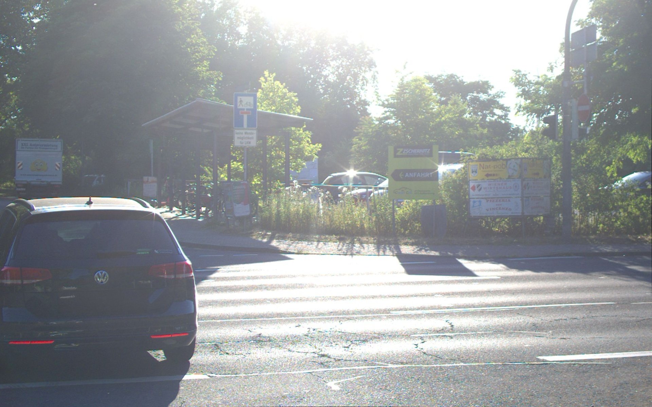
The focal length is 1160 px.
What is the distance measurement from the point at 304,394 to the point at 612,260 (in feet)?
49.8

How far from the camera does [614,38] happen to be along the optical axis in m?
27.6

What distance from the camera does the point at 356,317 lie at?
1406 centimetres

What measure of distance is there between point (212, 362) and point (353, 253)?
45.9 feet

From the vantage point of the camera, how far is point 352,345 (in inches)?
465

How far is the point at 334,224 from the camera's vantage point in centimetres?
2904

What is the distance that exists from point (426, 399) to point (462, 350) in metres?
2.66

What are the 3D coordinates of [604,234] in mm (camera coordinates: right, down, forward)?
(6616, 822, 27398)

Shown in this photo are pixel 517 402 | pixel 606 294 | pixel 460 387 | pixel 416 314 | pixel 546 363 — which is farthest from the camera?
pixel 606 294

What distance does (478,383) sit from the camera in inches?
370

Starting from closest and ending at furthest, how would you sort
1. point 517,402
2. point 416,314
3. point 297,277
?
point 517,402
point 416,314
point 297,277

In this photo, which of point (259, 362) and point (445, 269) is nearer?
point (259, 362)

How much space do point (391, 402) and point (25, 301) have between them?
9.31ft

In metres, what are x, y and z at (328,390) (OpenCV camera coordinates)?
(0.04, 1.49, 9.12)

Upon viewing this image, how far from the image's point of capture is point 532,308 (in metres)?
15.0

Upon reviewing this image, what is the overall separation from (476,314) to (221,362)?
4574 mm

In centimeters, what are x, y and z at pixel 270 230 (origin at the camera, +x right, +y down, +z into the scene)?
(-145, 83, 3128)

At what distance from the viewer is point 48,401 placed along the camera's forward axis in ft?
28.7

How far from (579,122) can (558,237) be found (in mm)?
3290

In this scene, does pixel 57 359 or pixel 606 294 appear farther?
pixel 606 294

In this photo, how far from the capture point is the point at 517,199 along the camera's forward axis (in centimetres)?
2647

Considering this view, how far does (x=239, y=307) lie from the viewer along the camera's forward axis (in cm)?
1539

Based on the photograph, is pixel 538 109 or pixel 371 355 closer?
pixel 371 355
